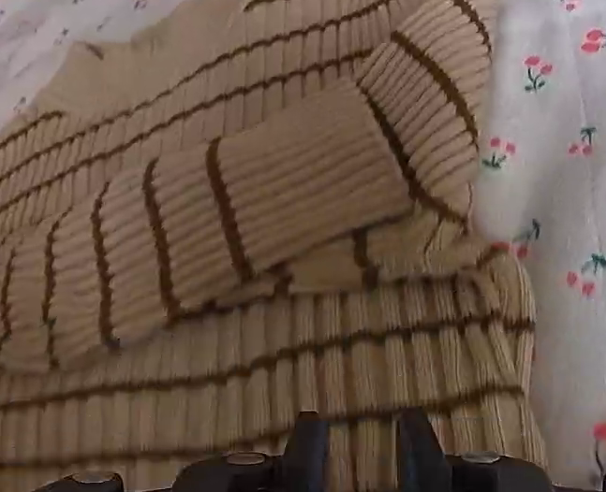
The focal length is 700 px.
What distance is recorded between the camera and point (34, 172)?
0.389 m

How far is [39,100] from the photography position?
42.7 centimetres

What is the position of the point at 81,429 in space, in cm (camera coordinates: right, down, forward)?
(-8.7, 7.1, 25.7)

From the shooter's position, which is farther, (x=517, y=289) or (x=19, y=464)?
(x=19, y=464)

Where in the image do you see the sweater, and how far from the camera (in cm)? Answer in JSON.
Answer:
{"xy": [207, 194], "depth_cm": 26.0}

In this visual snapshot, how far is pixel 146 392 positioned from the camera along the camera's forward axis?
251mm

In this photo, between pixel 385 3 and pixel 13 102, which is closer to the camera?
pixel 385 3

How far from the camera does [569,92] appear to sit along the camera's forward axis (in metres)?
0.241

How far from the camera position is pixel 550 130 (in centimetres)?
23.8

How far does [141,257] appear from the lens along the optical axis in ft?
0.870

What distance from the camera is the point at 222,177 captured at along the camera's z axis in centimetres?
26.1

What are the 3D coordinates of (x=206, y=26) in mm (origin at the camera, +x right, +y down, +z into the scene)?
(-54, -121, 370)

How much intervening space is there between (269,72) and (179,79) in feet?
0.202

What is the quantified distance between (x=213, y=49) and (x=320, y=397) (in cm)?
21.4

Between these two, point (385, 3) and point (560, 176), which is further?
point (385, 3)

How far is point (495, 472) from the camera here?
88 mm

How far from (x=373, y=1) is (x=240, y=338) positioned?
0.545 ft

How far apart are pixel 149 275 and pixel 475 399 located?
13.3cm
